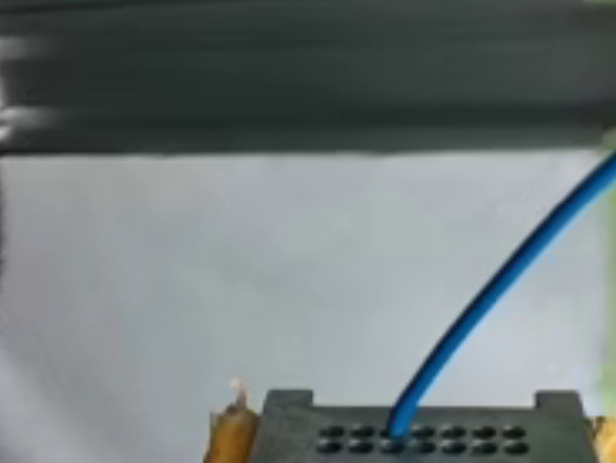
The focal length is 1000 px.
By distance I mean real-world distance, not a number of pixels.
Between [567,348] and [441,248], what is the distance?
0.06 meters

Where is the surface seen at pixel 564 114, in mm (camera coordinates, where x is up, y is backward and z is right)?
(39, -333, 86)

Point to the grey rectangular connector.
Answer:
(424, 458)

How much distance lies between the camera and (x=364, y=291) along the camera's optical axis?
38.8 cm

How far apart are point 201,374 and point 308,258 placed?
0.278ft

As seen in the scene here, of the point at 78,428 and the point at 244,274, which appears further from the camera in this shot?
the point at 78,428

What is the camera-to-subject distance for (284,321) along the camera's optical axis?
0.41 metres

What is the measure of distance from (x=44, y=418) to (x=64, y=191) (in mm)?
124

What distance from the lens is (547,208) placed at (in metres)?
0.34

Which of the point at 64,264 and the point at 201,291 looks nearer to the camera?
the point at 201,291

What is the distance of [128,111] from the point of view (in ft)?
1.40

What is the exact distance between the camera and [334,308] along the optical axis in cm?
39.7

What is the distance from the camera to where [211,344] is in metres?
0.44

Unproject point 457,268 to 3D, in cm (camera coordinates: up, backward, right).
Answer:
(-1.3, -36.5, 5.5)

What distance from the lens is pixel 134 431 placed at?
476mm

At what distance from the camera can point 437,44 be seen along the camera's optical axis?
1.155 feet

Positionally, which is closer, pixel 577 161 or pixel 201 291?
pixel 577 161

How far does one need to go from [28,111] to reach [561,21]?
239 millimetres
